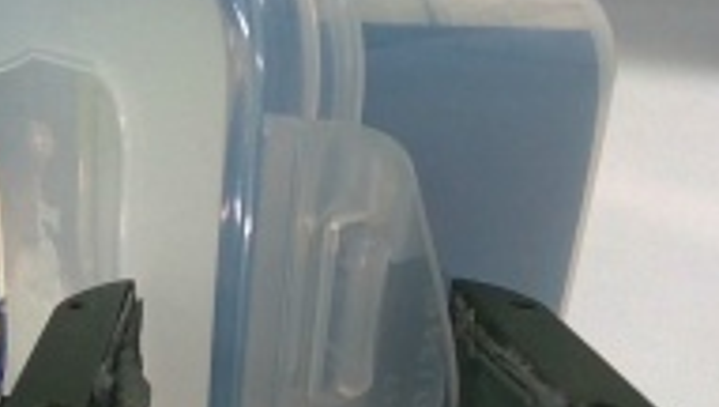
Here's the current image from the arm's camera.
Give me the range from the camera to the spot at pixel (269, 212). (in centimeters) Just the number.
8.1
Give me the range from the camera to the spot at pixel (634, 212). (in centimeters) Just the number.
24.3
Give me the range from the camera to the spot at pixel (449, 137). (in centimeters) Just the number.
10.4
